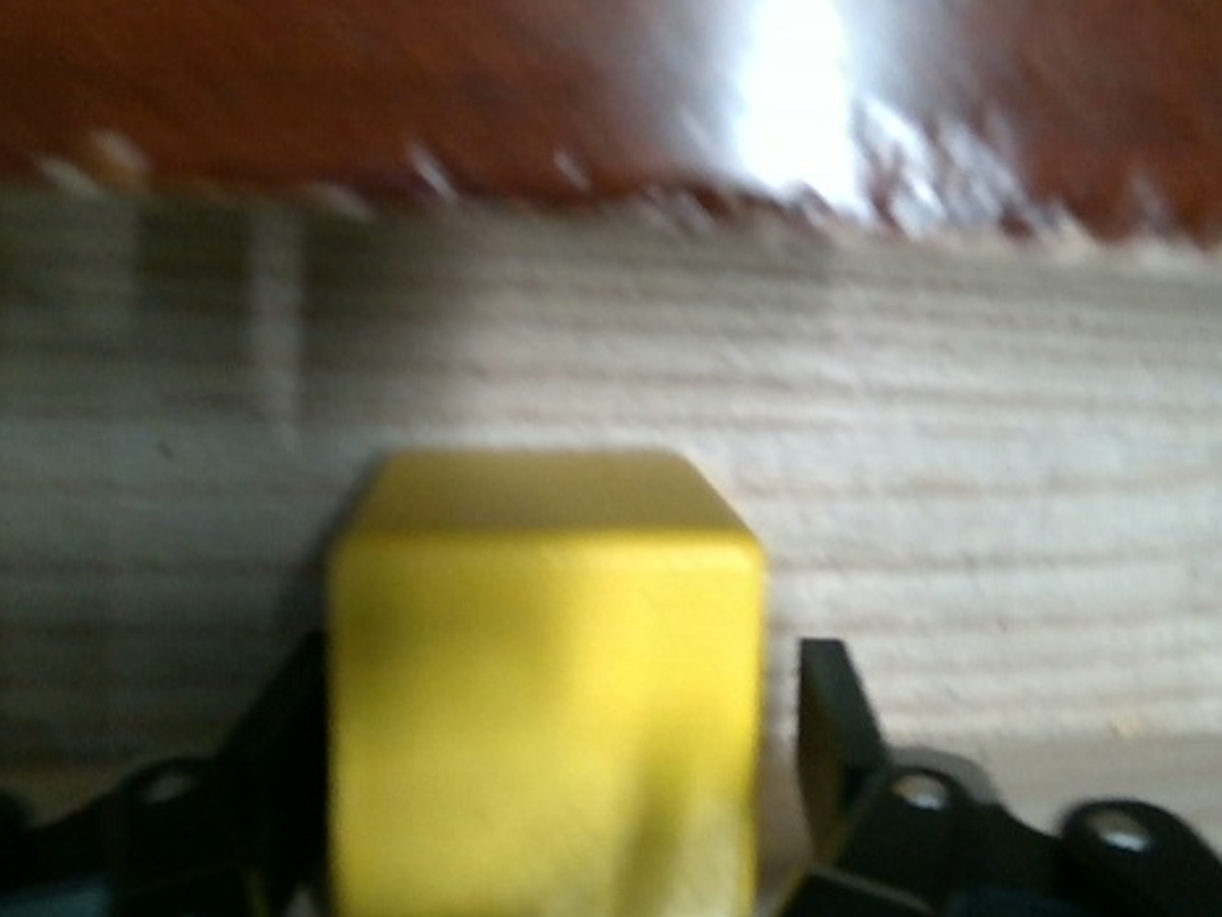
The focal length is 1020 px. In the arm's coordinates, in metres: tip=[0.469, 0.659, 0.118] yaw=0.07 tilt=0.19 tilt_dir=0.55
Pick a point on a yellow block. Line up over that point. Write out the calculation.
Yellow block: at (547, 694)
Spot straight below the gripper: (583, 684)
Gap right in the picture: about -0.009 m
Gap up in the picture: about 0.016 m
Picture right, in the arm's axes = (cos(yaw), sin(yaw)) = (cos(0.07), sin(0.07)) = (0.998, 0.070)
Picture up, in the arm's axes = (-sin(yaw), cos(yaw)) = (-0.070, 0.998)
Move = gap right * picture right + gap up * picture up = -0.009 * (0.998, 0.070) + 0.016 * (-0.070, 0.998) = (-0.010, 0.015) m
Goal = tip + move = (0.469, 0.659) + (-0.010, 0.015) = (0.459, 0.674) m
Length of the move = sqrt((-0.010)^2 + 0.015^2) = 0.018 m
Lined up already (within 0.02 m)? 0.018 < 0.02, so yes
